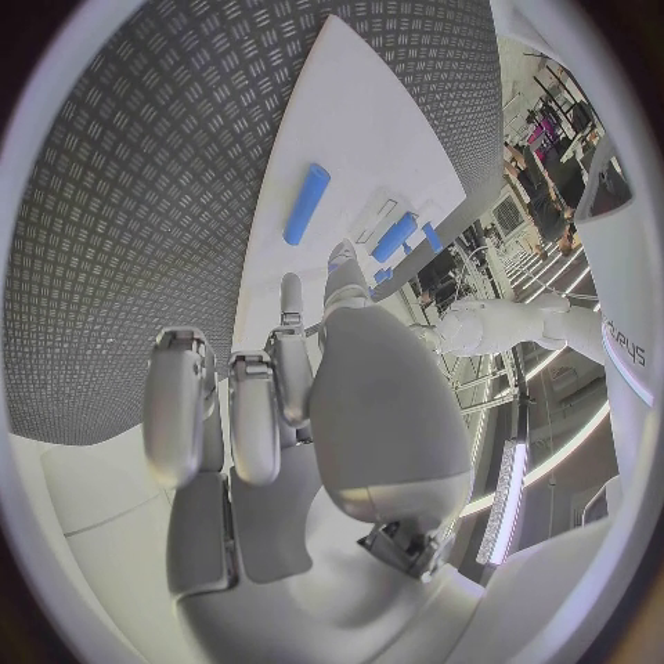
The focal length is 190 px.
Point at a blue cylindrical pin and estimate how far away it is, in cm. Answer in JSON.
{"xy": [317, 179], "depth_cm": 9.5}
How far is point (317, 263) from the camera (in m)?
0.209
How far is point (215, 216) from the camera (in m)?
0.095
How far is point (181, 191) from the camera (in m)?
0.069
